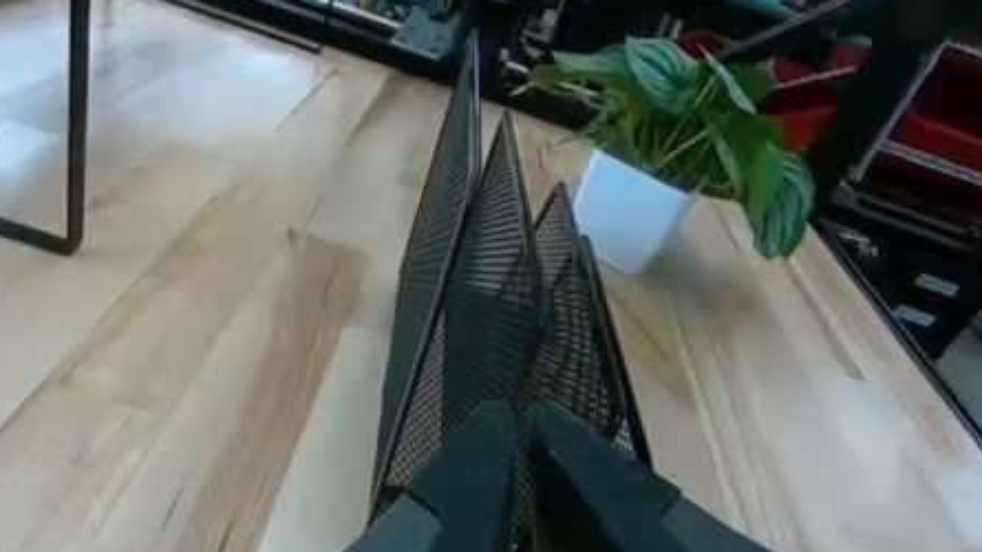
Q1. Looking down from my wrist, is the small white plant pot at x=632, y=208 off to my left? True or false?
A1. false

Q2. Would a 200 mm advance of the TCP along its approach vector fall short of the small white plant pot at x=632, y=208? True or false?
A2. true

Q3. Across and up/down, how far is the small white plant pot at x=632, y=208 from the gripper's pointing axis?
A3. right 107 mm / down 45 mm

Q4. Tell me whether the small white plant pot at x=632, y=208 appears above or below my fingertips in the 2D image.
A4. above

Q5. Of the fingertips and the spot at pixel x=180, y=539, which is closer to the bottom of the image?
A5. the spot at pixel x=180, y=539

